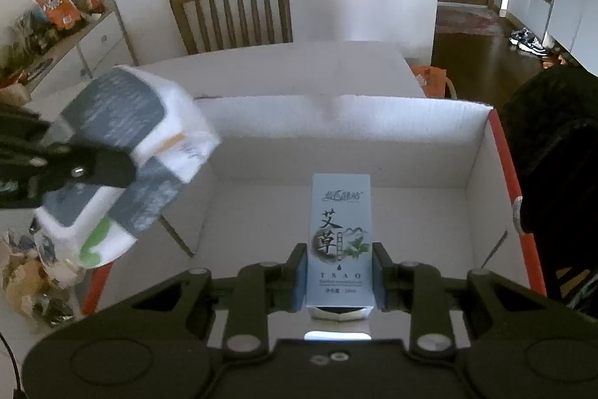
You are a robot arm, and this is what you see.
The estimated width of the box at (338, 272) is 2.7 centimeters.
From where the picture was taken, the box at (338, 272) is about 12.7 centimeters away.
